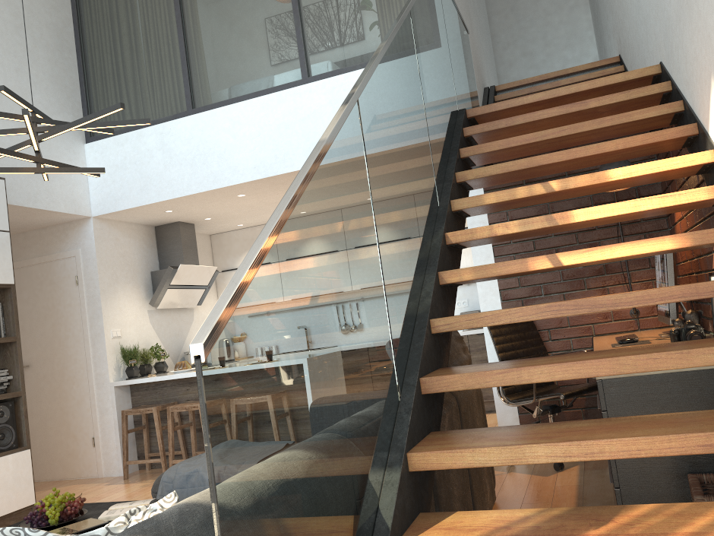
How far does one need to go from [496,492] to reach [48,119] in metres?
3.13

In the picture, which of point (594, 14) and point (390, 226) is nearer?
point (390, 226)

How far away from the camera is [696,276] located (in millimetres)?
3817

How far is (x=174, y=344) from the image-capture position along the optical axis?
719cm

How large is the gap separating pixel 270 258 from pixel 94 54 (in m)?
5.93

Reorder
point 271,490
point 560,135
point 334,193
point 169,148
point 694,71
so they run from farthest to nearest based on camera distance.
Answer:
point 169,148 → point 560,135 → point 694,71 → point 334,193 → point 271,490

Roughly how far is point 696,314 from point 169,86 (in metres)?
4.75

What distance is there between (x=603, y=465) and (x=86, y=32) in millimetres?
5850

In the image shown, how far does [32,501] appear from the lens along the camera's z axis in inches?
186

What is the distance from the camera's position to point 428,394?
216cm

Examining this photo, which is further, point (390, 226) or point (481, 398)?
point (481, 398)

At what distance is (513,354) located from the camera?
15.2 ft

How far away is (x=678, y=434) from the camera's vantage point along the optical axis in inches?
63.8

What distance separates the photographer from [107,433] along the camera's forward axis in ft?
20.2

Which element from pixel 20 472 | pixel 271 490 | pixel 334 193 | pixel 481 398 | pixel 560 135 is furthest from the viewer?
pixel 20 472

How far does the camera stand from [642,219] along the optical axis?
4.74 metres

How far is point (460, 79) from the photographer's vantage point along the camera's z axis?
14.6 feet

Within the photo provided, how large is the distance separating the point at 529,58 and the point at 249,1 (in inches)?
180

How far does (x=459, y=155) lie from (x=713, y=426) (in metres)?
2.21

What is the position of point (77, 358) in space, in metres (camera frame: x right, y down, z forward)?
(-2.62, 0.85, 6.28)

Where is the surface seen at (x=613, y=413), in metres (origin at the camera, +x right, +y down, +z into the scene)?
(1.03, 0.58, 2.72)

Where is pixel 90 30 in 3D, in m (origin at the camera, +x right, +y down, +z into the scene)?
(-2.55, -2.28, 6.43)

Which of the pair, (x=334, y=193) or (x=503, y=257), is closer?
(x=334, y=193)
